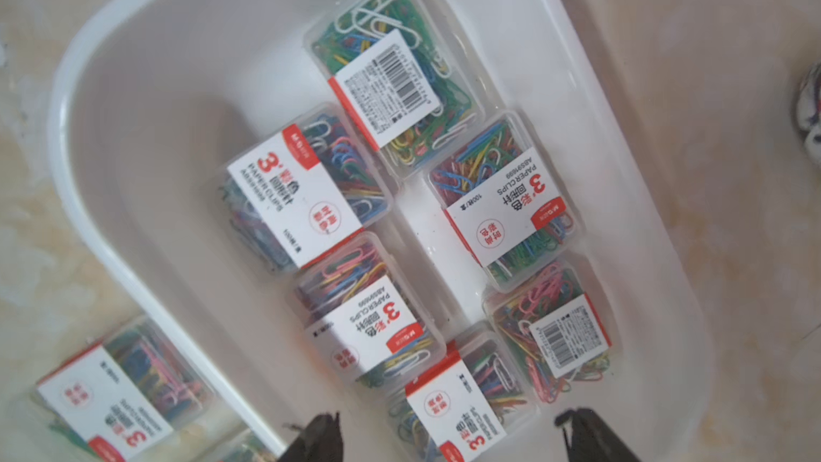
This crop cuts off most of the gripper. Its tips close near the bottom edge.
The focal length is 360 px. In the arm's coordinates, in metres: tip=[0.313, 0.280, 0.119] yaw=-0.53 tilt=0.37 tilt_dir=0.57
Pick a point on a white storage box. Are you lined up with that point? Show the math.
White storage box: pixel (98, 199)
Spot straight below the gripper: (423, 322)
Error right in the image ≈ -0.109 m
Error up in the image ≈ 0.058 m
Image right, in the arm's axes = (cos(yaw), sin(yaw)) = (cos(-0.53), sin(-0.53)) = (0.863, -0.506)
Image up, in the arm's axes = (-sin(yaw), cos(yaw)) = (0.506, 0.863)
Move = error right × image right + error up × image up = -0.109 × (0.863, -0.506) + 0.058 × (0.506, 0.863) = (-0.065, 0.105) m
Goal = tip + move = (0.313, 0.280) + (-0.065, 0.105) = (0.248, 0.385) m
Distance to move = √((-0.065)² + 0.105²) = 0.123 m
Lined up (within 0.02 m)? 0.123 ≥ 0.02, so no
